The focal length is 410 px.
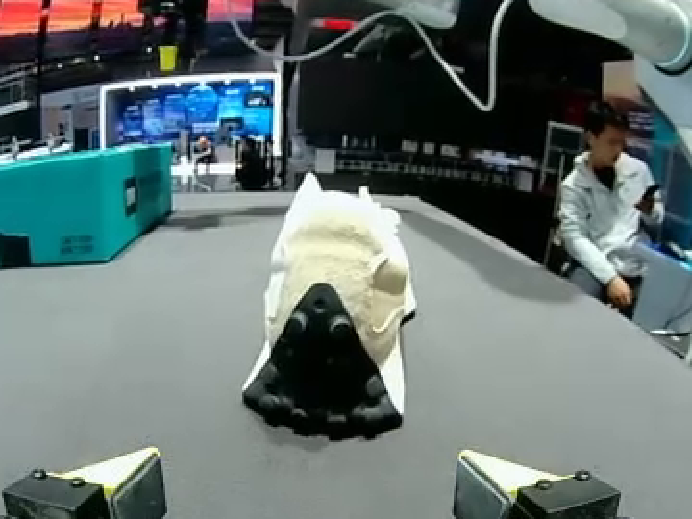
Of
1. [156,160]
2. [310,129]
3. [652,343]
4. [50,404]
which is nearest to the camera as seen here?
[50,404]

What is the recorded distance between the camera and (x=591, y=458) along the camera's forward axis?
0.594ft

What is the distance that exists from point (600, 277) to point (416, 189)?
4.710 ft

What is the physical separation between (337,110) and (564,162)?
152.6 cm

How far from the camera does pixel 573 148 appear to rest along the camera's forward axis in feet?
7.246

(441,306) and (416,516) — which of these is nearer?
(416,516)

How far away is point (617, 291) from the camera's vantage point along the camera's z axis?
1373 mm

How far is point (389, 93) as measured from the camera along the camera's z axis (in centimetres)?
271.0

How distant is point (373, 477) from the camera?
0.173 m

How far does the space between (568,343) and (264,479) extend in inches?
11.34

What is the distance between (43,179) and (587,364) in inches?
24.48

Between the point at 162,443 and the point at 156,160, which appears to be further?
the point at 156,160

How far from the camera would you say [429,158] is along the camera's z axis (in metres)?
2.744

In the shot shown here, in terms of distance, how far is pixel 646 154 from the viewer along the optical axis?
74.38 inches

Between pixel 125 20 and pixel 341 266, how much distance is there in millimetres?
5810

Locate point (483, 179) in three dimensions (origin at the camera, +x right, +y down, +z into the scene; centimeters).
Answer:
(97.8, -58.8, 276.8)

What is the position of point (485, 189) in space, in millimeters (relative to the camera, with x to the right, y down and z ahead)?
(964, -505, 2696)

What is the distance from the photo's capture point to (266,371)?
0.690ft

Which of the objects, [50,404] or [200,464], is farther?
[50,404]

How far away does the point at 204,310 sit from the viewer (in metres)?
0.344

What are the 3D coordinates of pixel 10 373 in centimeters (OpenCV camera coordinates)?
(-24.3, 7.4, 21.2)

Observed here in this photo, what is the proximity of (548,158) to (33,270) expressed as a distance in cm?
262.4

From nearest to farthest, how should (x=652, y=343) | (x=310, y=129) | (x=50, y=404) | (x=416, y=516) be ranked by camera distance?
(x=416, y=516) < (x=50, y=404) < (x=652, y=343) < (x=310, y=129)
